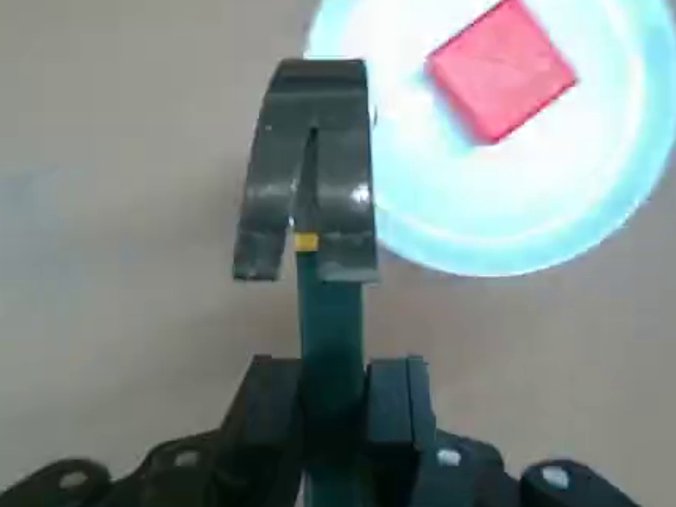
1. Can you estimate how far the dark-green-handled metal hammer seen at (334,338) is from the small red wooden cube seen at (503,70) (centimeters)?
Straight line: 18.1 cm.
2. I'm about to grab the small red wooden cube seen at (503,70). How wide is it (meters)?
It's about 0.051 m across.
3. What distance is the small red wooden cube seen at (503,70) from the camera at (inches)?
Roughly 10.5 in from the viewpoint.
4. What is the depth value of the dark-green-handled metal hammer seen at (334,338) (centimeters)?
Roughly 12.0 cm from the viewpoint.
